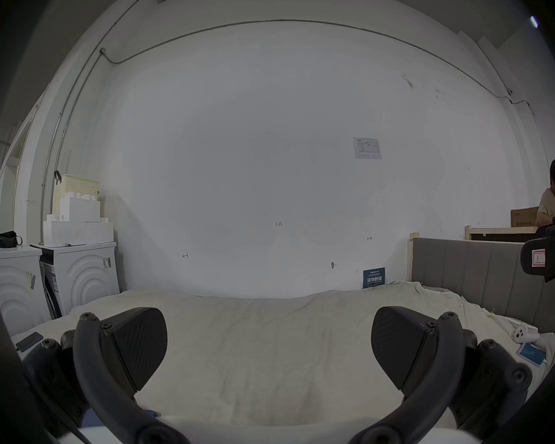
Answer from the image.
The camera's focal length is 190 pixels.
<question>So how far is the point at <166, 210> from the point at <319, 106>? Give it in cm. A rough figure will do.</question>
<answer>The distance is about 136 centimetres.</answer>
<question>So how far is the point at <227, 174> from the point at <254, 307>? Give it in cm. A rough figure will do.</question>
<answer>The distance is about 84 centimetres.</answer>
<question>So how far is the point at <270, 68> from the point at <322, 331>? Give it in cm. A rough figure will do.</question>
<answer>The distance is about 182 centimetres.</answer>
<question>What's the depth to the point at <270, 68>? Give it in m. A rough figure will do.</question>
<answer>Roughly 1.20 metres from the viewpoint.</answer>
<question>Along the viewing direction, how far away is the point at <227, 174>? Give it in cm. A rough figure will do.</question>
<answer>I'd estimate 117 centimetres.</answer>
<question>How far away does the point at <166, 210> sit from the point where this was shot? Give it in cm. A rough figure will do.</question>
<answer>That's 117 centimetres.</answer>
